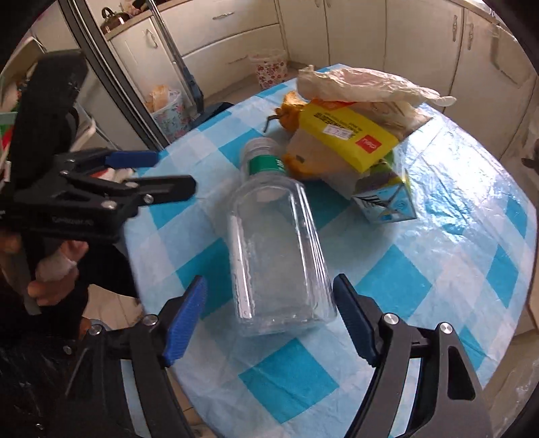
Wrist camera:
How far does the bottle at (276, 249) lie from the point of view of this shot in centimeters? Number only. 11.6
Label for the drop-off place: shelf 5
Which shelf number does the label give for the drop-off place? The label gives shelf 5.
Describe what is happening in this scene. A black gripper is reaching over a covered table, with a clear bottle lying between its fingers. Beside the bottle is a pile of food packets and wrappers, and another dark device shows at the left edge. White cabinets and some bins are visible in the background.
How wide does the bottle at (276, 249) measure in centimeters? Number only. 5.3
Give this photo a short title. Gripper reaching for a clear bottle
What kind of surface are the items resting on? A table with a blue and white checked cover.
